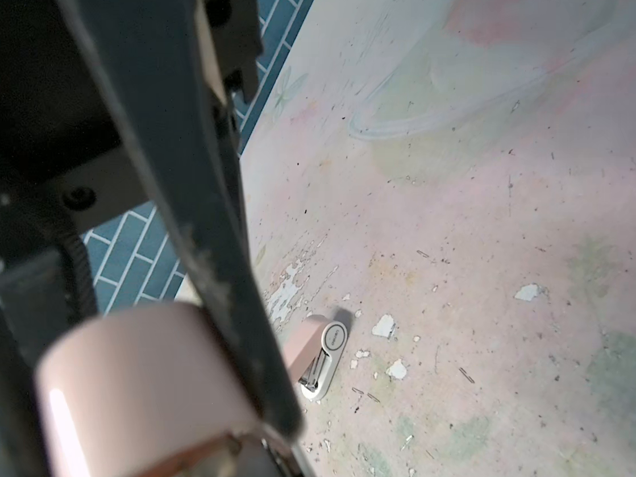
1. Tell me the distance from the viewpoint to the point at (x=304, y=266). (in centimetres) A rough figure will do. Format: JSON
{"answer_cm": 41}
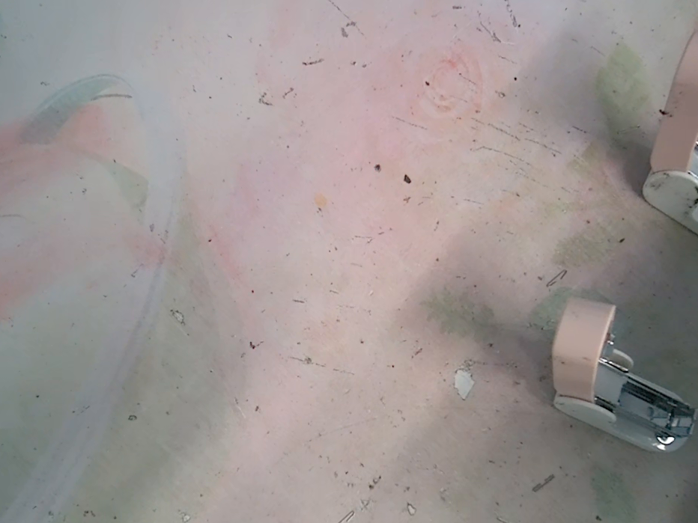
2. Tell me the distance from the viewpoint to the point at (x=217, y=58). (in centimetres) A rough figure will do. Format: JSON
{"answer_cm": 27}
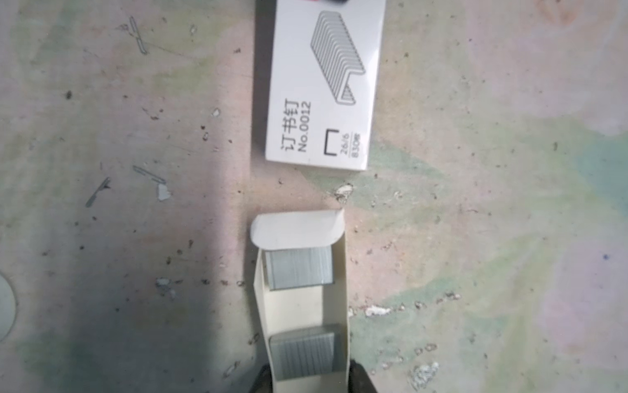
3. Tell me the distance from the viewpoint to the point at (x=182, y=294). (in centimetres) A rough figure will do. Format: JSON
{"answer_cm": 9}
